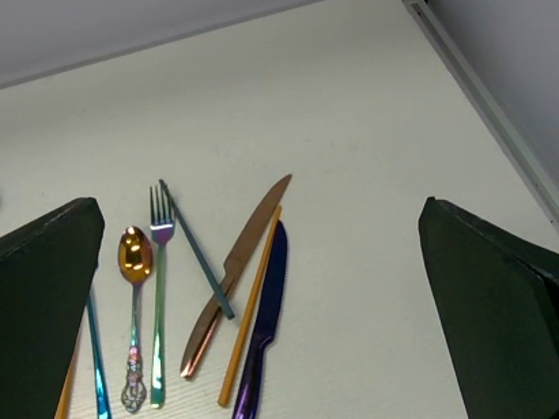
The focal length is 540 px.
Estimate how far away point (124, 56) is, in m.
0.737
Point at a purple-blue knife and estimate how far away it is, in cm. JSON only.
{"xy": [259, 357], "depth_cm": 42.6}
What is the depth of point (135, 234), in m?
0.507
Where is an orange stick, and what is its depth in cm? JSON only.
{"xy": [250, 308], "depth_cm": 45.6}
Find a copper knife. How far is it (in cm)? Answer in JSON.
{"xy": [235, 275], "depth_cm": 47.9}
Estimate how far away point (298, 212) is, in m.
0.514
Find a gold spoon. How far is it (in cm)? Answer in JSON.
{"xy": [135, 255], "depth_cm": 49.7}
